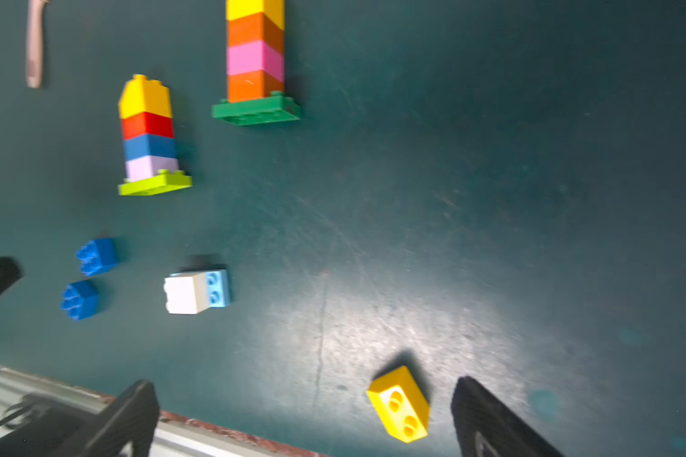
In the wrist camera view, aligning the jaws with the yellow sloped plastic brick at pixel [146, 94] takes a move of 145 mm to the left and 62 mm up.
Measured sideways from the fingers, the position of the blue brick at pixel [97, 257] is 232 mm to the left.
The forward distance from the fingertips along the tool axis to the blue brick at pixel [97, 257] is 235 mm.
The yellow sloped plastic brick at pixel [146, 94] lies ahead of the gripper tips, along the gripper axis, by 246 mm.
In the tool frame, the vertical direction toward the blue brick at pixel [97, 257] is down.
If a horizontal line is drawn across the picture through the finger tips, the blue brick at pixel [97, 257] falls above it.
